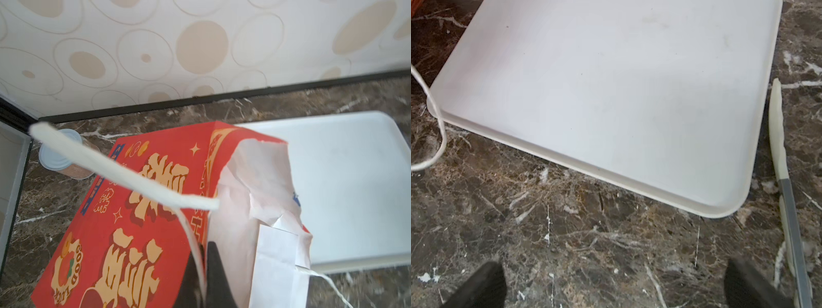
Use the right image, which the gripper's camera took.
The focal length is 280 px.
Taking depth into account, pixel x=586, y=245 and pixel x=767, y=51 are 0.265m apart.
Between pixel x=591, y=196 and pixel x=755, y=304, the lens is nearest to pixel x=755, y=304.
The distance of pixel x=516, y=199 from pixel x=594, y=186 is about 0.084m.
